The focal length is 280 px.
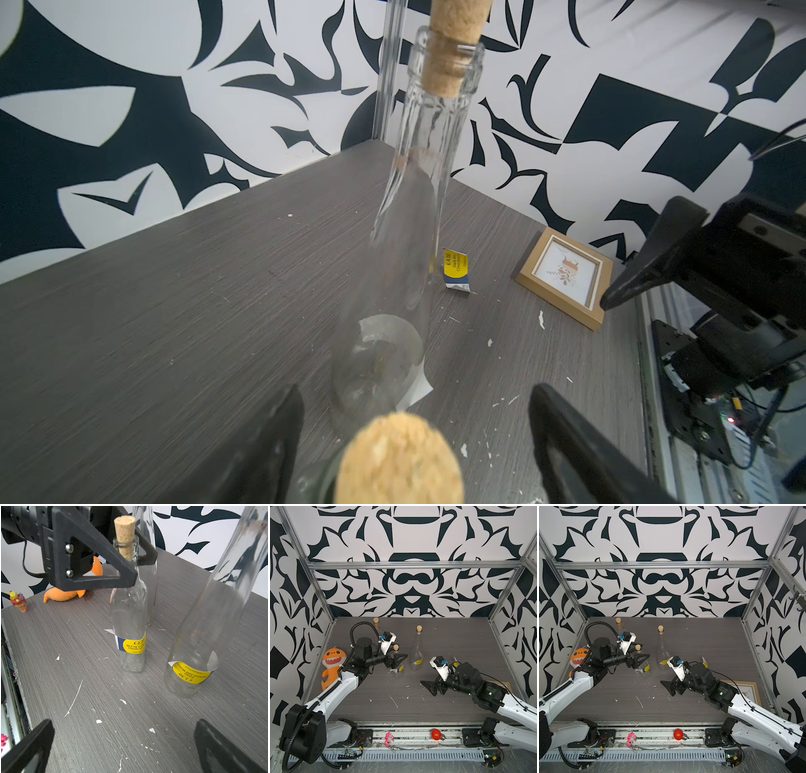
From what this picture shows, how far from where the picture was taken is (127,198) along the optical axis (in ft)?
1.323

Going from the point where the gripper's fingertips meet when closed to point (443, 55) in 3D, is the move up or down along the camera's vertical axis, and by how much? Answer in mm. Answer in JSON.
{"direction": "up", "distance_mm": 112}

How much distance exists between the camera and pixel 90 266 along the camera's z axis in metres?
0.356

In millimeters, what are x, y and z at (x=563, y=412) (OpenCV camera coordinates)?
(43, 45, 79)

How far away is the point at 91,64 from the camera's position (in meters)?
0.324

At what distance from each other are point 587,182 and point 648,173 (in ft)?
0.363

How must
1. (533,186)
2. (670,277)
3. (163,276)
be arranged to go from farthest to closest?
(533,186), (163,276), (670,277)

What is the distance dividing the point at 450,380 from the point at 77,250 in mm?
520

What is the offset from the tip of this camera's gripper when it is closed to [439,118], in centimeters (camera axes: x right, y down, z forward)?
(1.1, -9.6, 1.7)

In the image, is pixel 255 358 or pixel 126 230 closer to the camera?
pixel 255 358

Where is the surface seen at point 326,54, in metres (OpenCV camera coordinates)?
(-0.176, -0.366, 0.588)

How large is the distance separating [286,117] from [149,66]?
8.84 inches

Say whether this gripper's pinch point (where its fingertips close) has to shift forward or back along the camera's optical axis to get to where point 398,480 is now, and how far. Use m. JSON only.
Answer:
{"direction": "back", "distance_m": 0.048}

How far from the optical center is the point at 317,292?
40.2 cm

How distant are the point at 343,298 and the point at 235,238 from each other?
19.9cm

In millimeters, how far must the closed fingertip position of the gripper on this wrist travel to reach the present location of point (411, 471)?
48

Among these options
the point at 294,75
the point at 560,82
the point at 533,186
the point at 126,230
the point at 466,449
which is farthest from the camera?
the point at 533,186

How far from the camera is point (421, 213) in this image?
0.452ft

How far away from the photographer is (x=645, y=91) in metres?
0.537

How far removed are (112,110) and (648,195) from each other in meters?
0.925

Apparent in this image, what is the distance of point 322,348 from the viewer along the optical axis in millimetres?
343

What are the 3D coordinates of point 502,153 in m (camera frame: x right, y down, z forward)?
(0.233, -0.210, 0.720)

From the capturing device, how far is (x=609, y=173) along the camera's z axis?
0.626 meters

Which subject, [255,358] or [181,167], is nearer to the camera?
[255,358]

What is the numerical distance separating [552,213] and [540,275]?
271mm

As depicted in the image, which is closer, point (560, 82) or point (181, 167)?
point (181, 167)

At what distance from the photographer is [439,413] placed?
32.1 cm
